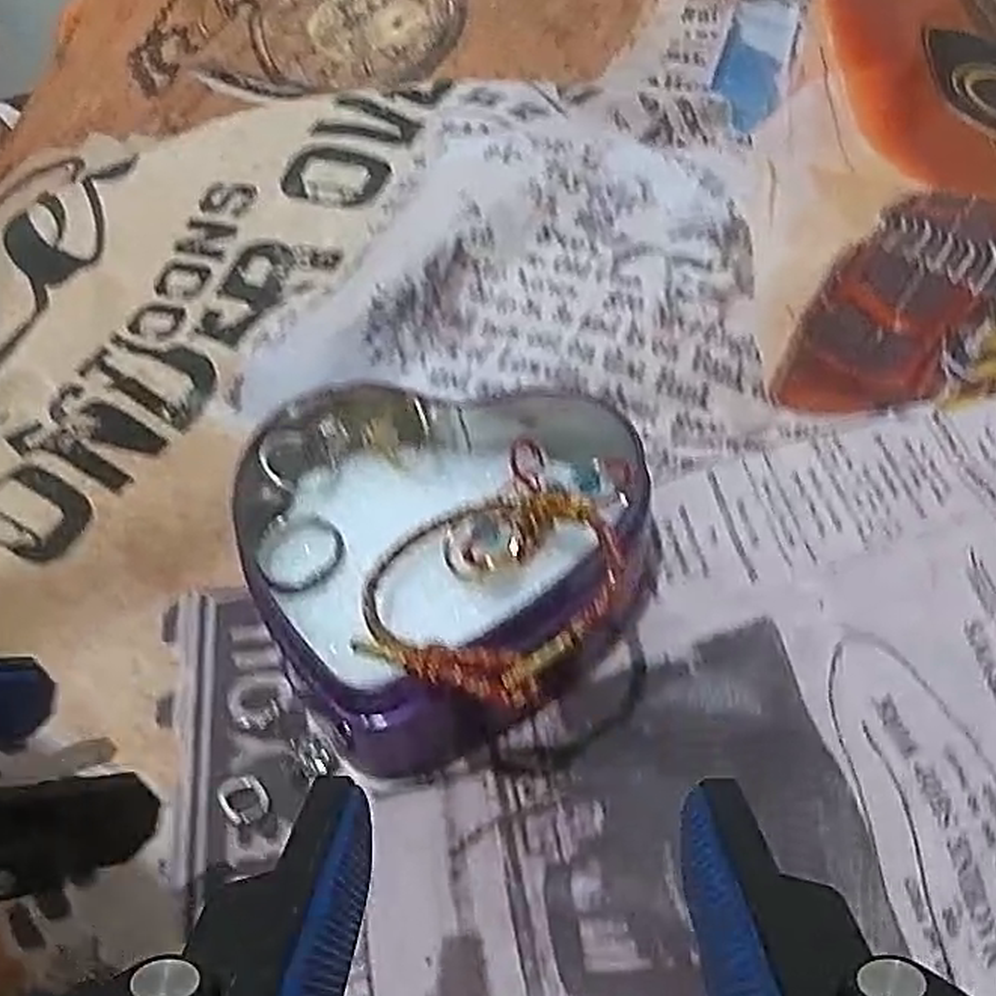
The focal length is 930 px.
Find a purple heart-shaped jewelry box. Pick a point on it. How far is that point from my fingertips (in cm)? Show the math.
Where the fingertips would meet: pixel (521, 834), depth ≈ 12.9 cm
Purple heart-shaped jewelry box: pixel (439, 448), depth ≈ 24.2 cm
Ahead = object depth − fingertip depth = 24.2 − 12.9 = 11.3 cm
Right of the fingertips ≈ -2.1 cm
Down from the fingertips ≈ -7.0 cm
Distance = √(ahead² + right² + down²) = √(11.3² + (-2.1)² + (-7.0)²) = 13.5 cm
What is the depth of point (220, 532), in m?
0.25
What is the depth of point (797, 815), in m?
0.18
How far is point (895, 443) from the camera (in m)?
0.25
